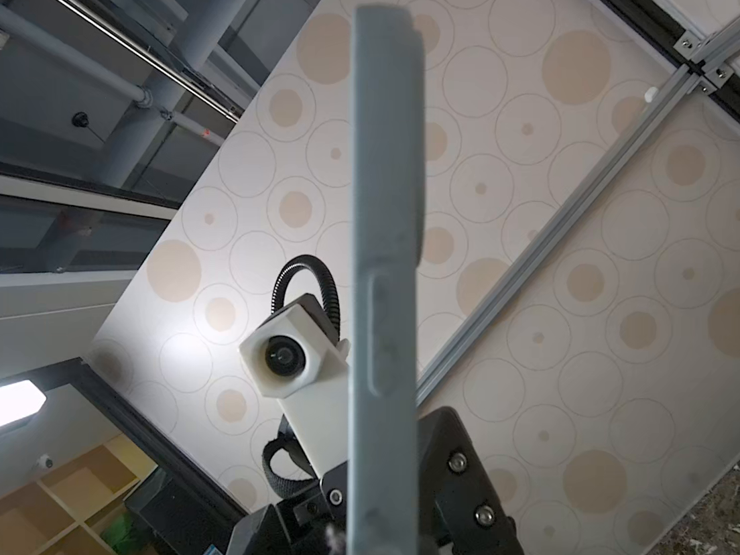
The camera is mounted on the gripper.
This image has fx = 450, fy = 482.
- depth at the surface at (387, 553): 2.5 inches
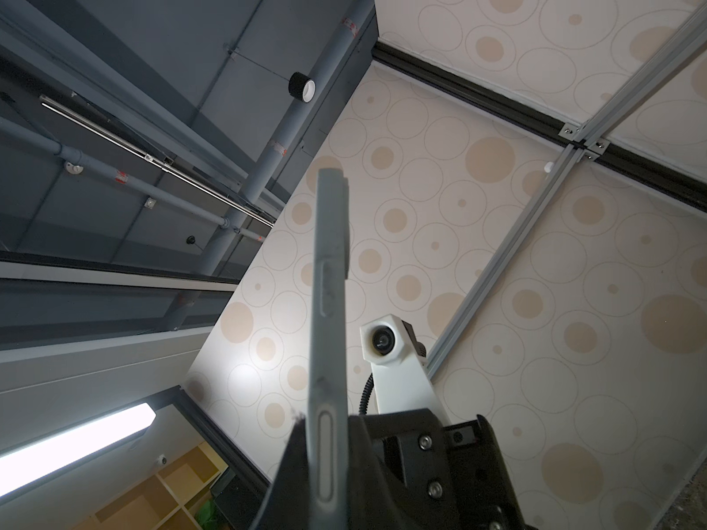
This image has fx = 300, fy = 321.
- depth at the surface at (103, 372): 79.9 inches
